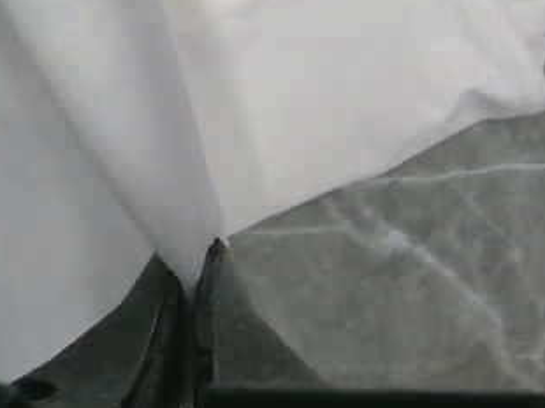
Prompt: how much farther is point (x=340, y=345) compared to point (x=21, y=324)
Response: 2.3 in

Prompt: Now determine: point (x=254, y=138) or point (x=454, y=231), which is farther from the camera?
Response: point (x=454, y=231)

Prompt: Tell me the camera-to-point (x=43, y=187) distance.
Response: 9.2 in

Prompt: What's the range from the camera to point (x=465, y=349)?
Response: 13.1 in

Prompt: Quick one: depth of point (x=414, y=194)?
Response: 11.6 in

